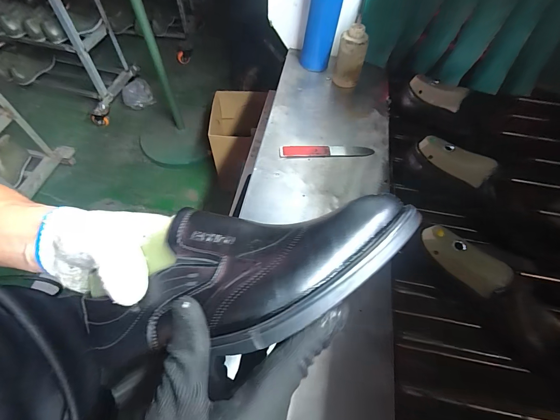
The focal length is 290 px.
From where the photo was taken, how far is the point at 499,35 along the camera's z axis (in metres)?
0.557

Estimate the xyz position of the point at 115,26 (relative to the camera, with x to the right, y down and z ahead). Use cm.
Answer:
(-95.5, -106.7, 168.3)

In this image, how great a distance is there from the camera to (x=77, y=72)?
5.032 ft

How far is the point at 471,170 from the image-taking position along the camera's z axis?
44.6 cm

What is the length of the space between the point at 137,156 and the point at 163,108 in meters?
0.307

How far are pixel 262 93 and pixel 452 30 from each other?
0.715m

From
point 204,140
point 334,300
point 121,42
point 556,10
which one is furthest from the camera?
point 121,42

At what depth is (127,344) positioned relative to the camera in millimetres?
218

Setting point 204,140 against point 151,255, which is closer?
point 151,255

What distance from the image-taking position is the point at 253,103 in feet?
3.902

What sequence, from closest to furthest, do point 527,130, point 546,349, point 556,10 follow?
point 546,349 < point 556,10 < point 527,130

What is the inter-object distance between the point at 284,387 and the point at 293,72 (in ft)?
2.055

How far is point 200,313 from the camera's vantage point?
185mm

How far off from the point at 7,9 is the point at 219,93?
3.120ft

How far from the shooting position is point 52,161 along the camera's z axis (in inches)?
48.70

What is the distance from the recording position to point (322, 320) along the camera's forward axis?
17.6cm

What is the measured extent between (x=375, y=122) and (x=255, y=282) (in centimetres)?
48.2

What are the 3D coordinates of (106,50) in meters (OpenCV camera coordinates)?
(-0.894, -0.822, 1.491)

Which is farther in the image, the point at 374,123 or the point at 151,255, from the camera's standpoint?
the point at 374,123

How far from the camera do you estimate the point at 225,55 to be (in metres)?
1.717

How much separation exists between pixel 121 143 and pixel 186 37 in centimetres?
81.5

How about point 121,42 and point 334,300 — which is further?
point 121,42

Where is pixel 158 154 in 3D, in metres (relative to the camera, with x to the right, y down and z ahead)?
(-0.606, -0.275, 1.446)
